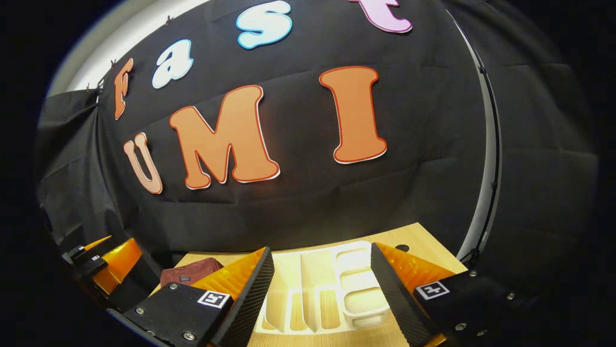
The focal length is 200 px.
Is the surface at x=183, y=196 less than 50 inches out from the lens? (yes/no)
yes
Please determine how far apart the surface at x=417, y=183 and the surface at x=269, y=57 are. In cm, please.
approximately 66.5 centimeters
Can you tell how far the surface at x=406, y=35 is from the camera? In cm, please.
approximately 39.4 centimeters
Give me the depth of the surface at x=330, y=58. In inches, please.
approximately 17.3 inches
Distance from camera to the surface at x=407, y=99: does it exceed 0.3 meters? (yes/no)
yes
